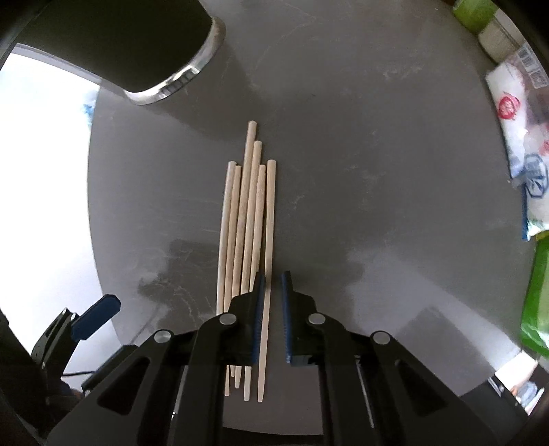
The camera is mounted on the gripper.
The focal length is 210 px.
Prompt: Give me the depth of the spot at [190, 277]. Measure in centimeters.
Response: 14.5 centimeters

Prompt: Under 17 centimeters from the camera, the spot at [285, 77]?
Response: Yes

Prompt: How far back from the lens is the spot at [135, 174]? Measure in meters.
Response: 0.149 meters

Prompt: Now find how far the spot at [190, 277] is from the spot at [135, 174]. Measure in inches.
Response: 3.9 inches

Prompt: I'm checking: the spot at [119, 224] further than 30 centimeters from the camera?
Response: No

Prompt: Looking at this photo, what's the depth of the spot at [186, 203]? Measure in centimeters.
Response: 14.1 centimeters

